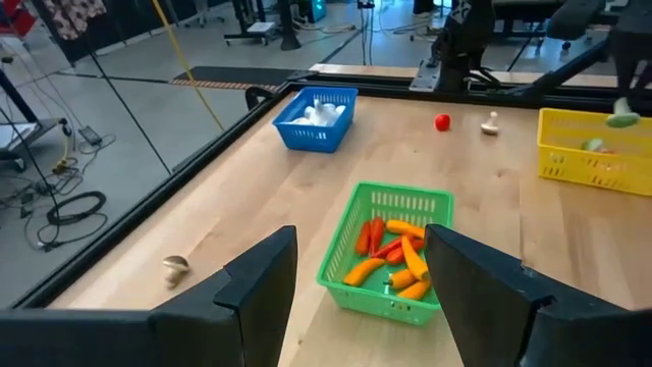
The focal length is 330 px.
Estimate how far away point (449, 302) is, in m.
0.088
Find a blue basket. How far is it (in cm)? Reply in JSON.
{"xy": [304, 138], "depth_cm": 55.7}
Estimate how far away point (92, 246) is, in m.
0.429
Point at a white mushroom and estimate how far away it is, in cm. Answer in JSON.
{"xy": [175, 263], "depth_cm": 38.6}
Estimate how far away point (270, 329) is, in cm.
7.8
